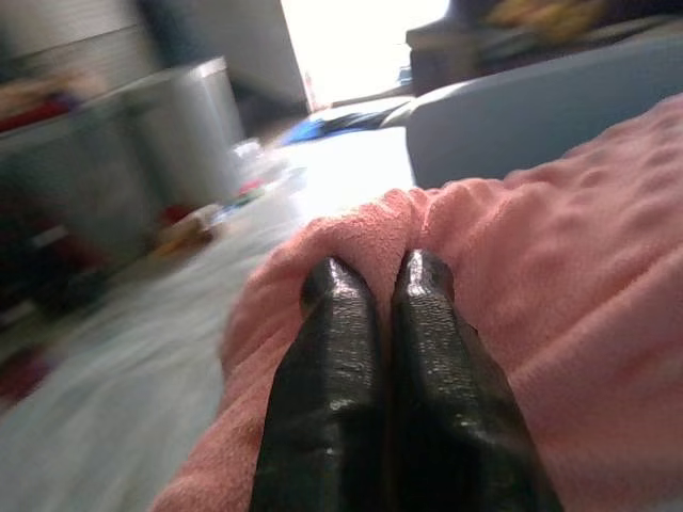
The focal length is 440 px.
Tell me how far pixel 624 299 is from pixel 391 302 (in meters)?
0.047

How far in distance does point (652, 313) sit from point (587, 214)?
0.045 meters

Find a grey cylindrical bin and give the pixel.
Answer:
(192, 128)

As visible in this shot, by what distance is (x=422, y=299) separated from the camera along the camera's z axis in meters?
0.074

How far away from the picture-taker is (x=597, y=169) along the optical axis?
0.145m

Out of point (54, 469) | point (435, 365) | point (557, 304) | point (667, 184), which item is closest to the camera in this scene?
point (435, 365)

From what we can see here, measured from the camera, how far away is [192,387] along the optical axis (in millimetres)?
1053

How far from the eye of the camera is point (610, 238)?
0.104 m

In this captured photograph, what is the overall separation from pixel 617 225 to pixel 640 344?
41mm

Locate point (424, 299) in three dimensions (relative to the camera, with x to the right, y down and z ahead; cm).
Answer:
(1.4, 0.7, 7.4)

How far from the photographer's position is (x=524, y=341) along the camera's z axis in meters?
0.091

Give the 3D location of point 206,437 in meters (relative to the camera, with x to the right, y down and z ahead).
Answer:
(-0.028, 0.037, 0.089)

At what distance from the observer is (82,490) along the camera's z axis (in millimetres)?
902

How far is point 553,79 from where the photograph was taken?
30.6 centimetres

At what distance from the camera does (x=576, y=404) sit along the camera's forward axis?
0.253 feet

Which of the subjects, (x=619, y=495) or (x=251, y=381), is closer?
(x=619, y=495)

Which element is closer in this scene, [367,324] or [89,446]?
[367,324]
